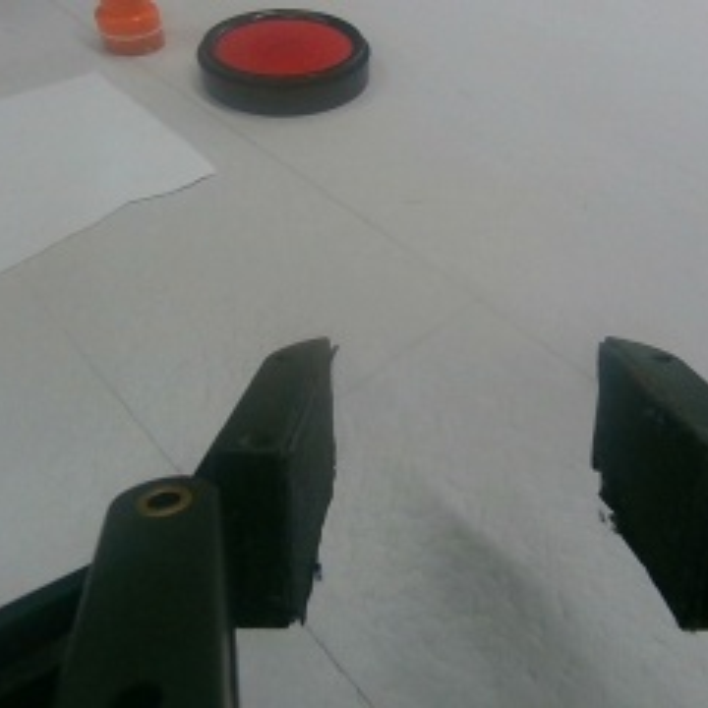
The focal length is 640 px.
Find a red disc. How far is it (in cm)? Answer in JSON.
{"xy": [269, 48], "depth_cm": 25.7}
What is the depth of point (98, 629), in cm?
5.1
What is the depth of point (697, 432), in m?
0.07
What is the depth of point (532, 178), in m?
0.22
